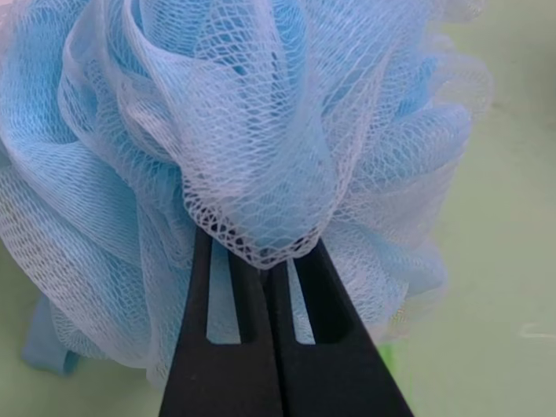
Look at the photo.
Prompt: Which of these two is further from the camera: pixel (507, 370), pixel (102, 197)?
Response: pixel (507, 370)

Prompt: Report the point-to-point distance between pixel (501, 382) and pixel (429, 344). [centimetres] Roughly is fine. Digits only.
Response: 3

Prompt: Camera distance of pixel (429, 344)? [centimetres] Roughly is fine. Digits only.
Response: 19

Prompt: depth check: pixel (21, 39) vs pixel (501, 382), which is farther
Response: pixel (501, 382)

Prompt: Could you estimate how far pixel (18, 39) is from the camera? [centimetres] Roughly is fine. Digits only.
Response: 15

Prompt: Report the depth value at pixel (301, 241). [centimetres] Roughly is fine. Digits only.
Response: 12

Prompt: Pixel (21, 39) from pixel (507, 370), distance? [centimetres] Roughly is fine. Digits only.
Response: 20

